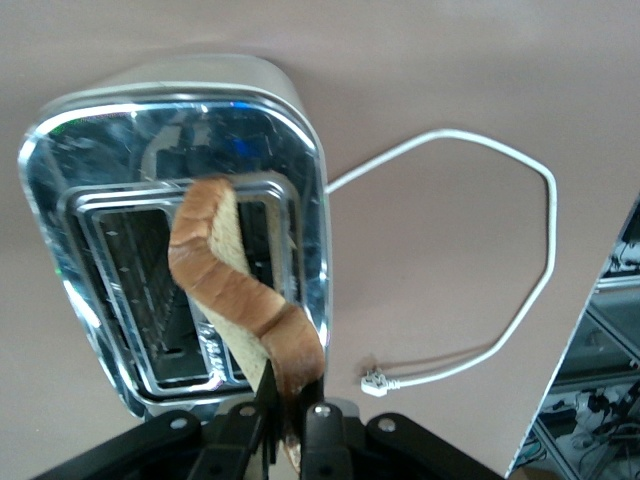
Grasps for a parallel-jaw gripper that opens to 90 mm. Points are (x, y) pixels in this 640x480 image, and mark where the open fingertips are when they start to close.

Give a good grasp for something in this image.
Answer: [[387, 361], [392, 391]]

